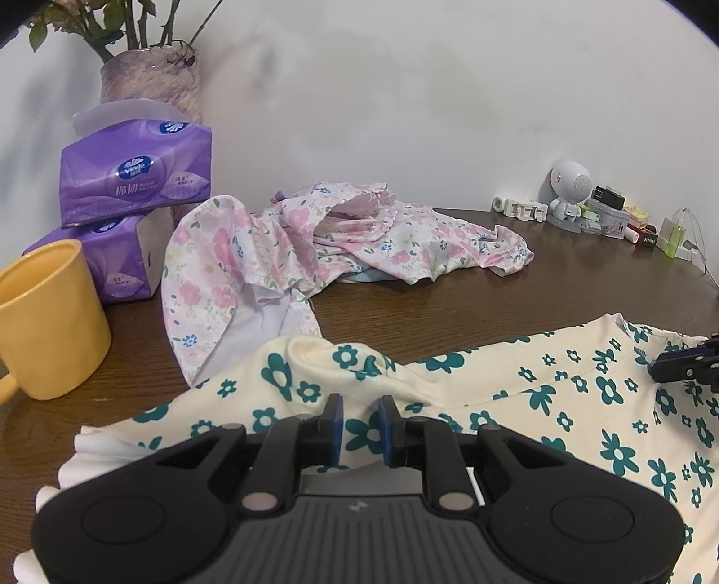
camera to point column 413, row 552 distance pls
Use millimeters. 46mm
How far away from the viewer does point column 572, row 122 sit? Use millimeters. 473mm
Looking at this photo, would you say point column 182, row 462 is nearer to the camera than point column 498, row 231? yes
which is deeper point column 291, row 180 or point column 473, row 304 point column 291, row 180
